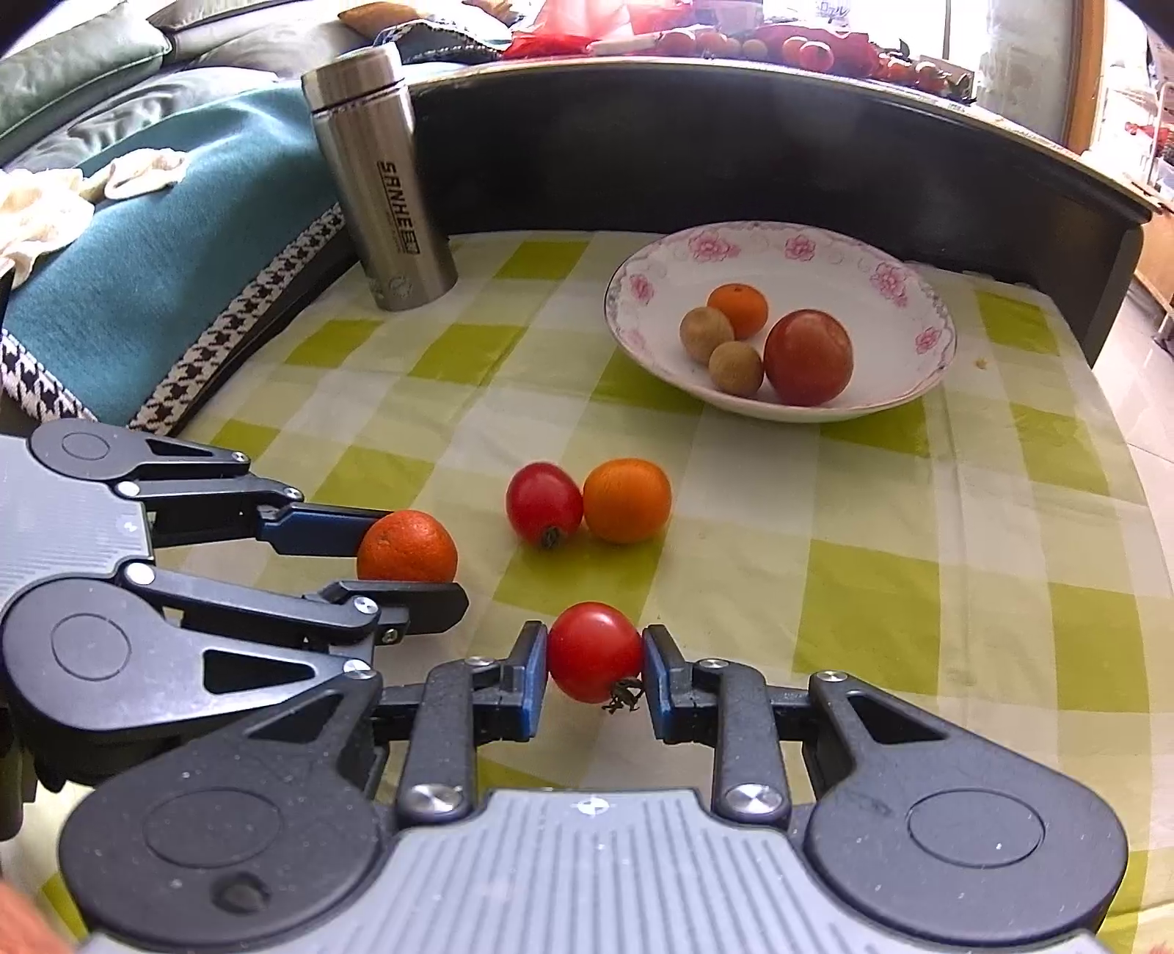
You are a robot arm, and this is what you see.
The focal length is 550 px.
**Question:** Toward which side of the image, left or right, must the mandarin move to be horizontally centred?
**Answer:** right

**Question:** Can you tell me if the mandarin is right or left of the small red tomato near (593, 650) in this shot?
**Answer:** left

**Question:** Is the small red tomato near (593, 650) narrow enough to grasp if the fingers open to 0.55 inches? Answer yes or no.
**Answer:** no

